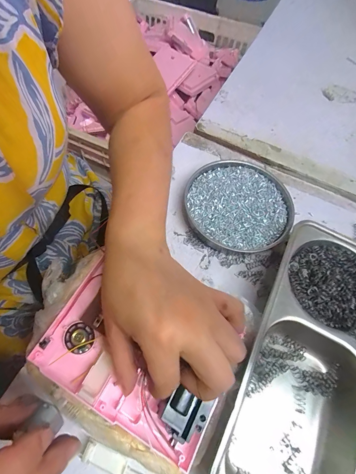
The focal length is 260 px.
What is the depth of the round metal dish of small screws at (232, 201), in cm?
33.8
